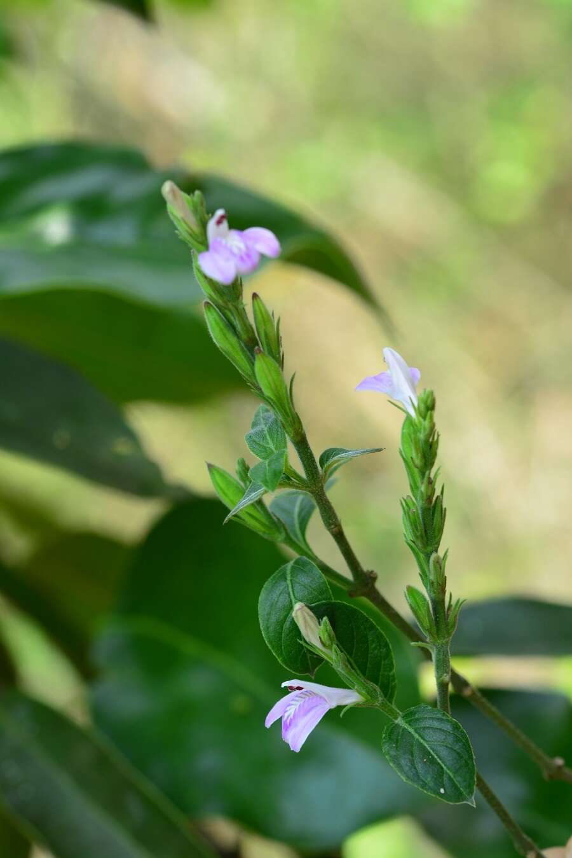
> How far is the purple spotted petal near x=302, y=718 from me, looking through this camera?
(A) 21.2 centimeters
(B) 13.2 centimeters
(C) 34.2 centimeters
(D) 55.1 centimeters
A
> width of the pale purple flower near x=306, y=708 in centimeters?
0.8 centimeters
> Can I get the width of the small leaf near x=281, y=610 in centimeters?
1.1 centimeters
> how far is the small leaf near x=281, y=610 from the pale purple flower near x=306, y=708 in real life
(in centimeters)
1.5 centimeters
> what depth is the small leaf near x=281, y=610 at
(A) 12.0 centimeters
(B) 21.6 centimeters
B
